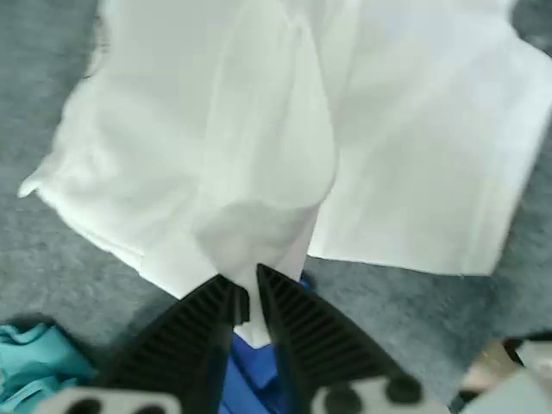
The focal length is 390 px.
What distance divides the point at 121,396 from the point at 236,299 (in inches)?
2.01

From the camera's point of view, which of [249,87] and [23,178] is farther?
[23,178]

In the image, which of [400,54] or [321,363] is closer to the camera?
[321,363]

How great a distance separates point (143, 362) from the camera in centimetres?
8.6

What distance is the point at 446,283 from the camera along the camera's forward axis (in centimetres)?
22.2

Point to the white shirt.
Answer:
[259, 129]

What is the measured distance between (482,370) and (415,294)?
0.066 metres

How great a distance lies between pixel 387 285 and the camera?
0.226 metres

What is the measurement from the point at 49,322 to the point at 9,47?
0.551 ft

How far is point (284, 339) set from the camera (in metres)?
0.096

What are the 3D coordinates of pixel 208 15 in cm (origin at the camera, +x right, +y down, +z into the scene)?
(-3.1, -9.2, 18.7)

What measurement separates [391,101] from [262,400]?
0.183 m

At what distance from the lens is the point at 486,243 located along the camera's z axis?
21.2 centimetres

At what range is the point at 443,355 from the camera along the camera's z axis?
0.776ft

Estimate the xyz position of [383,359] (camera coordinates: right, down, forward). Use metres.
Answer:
(0.024, 0.033, 0.086)

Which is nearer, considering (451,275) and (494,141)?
(494,141)

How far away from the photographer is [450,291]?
0.734 feet

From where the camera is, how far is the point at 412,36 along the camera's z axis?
183 millimetres
